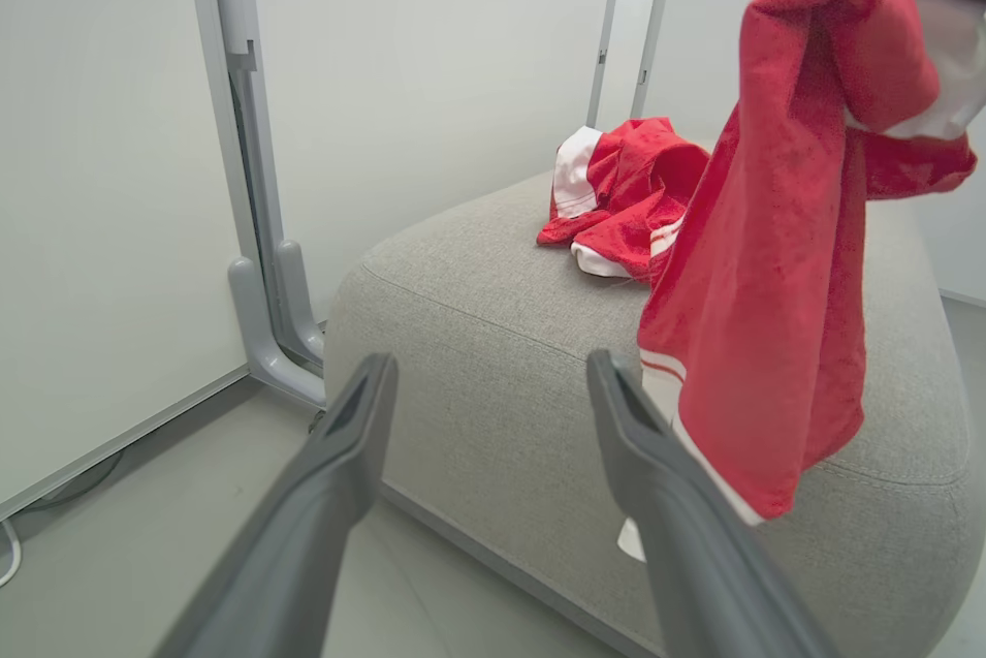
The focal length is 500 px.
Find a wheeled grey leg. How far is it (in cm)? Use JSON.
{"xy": [276, 369], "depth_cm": 74.9}
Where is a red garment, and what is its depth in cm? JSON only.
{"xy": [629, 170], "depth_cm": 42.3}
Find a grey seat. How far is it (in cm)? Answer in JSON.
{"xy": [464, 300], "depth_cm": 42.5}
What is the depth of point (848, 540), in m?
0.293
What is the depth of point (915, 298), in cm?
45.9
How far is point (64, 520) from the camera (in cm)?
58.5
